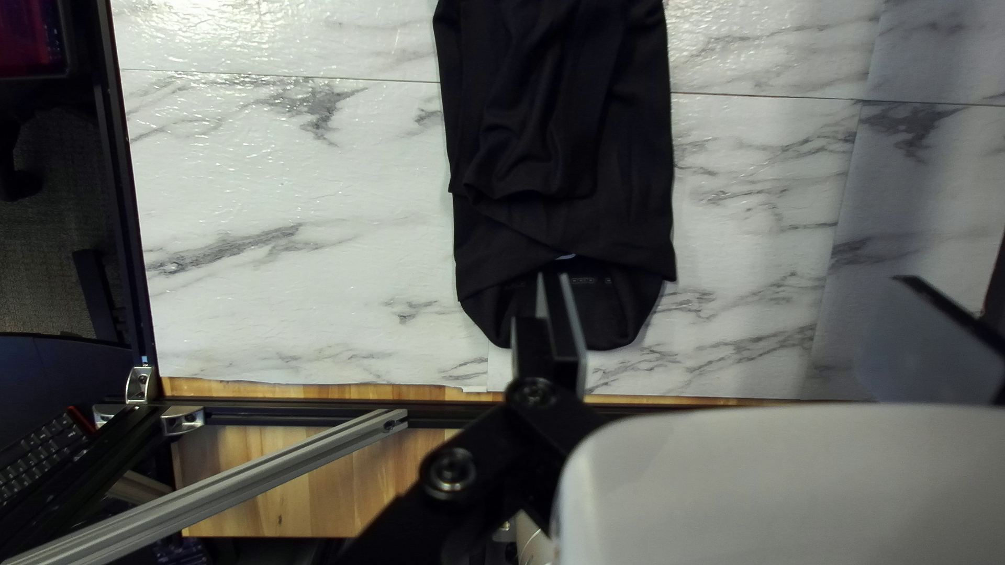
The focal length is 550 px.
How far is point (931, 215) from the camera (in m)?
0.493
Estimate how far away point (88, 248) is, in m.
1.290
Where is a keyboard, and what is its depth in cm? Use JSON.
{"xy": [22, 458], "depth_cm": 70.9}
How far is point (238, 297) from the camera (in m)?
0.496
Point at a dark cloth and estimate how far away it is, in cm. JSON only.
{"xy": [553, 63], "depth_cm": 41.4}
